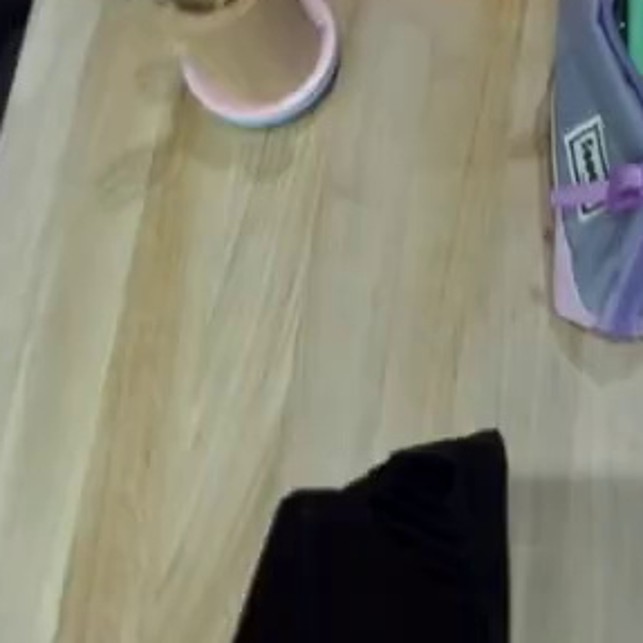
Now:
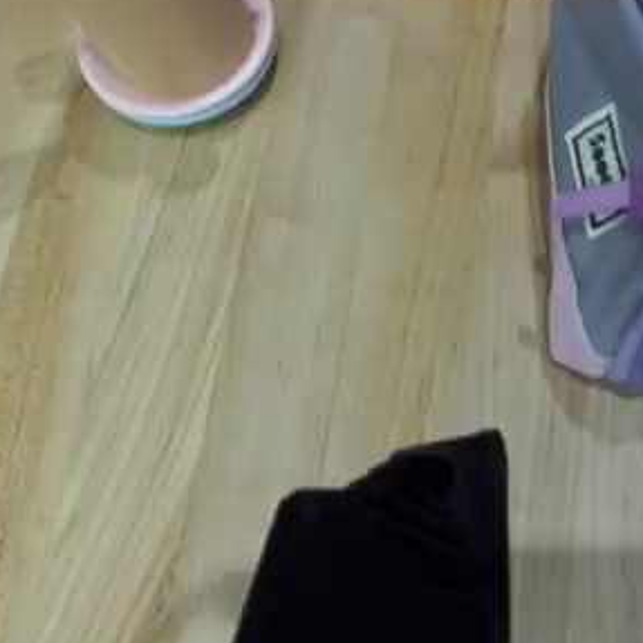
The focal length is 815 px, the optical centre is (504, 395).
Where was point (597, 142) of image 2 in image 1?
[586, 145]
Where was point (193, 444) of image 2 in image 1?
[284, 379]
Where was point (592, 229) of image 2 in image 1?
[583, 215]
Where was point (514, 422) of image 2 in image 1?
[526, 362]
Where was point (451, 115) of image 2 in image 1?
[478, 111]
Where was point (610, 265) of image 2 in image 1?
[595, 244]
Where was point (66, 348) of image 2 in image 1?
[184, 305]
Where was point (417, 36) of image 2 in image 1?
[451, 42]
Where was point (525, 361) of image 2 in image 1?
[535, 314]
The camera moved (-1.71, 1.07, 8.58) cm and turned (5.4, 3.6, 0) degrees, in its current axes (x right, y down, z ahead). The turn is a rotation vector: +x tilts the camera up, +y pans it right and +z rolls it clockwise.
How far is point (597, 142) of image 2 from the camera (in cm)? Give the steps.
In image 1: (586, 145)
Lens distortion: small
Without the rotation = (586, 145) rotated by (-5.4, -3.6, 0) degrees = (533, 228)
Disparity in y = 228 − 142 = 86 px
Pixels from centre = 228 − 395 = -167 px
Depth = (focal length × move down − pixels from centre × move ahead) / disparity = (815 × 1.07 − (-167) × 8.58) / 86 = (872.05 − (-1432.86)) / 86 = 2304.91 / 86 = 26.8 cm
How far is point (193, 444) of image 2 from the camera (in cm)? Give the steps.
In image 1: (284, 379)
Lens distortion: small
Without the rotation = (284, 379) rotated by (-5.4, -3.6, 0) degrees = (227, 456)
Disparity in x = 227 − 193 = 34 px
Pixels from centre = 227 − 504 = -277 px
Depth = (focal length × move right − pixels from centre × move ahead) / disparity = (815 × (-1.71) − (-277) × 8.58) / 34 = (-1393.65 − (-2376.66)) / 34 = 983.01 / 34 = 28.9 cm
